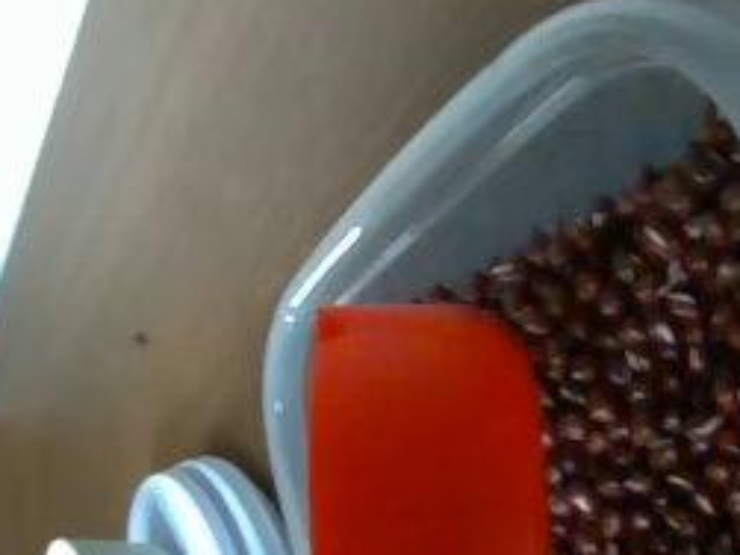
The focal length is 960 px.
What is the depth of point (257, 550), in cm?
39.5
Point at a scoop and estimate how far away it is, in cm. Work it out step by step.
Position in the image: (428, 473)
Edge pixels: (311, 513), (546, 513)
Size in pixels = 546 - 311 = 235 px
Physical size ≈ 2.9 cm
Distance from the camera = focal length × physical size / size in pixels = 960 × 2.9 / 235 = 11.8 cm
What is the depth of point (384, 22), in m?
0.314
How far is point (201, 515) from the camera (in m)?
0.403
